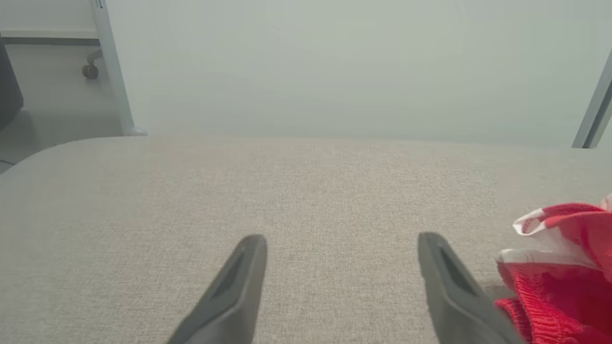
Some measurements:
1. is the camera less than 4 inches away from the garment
no
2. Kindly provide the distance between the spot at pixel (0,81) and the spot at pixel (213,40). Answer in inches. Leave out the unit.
50.0
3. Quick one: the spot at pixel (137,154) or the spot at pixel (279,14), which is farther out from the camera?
spot at pixel (279,14)
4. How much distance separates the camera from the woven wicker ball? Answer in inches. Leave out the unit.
not visible
